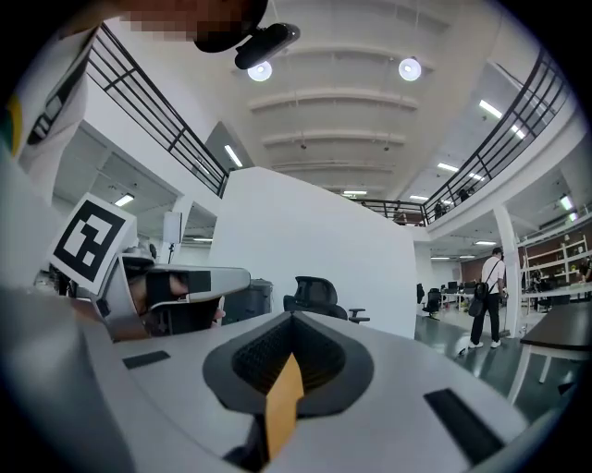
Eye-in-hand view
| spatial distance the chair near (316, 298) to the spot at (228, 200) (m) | 3.09 |
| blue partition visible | no |
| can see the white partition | yes |
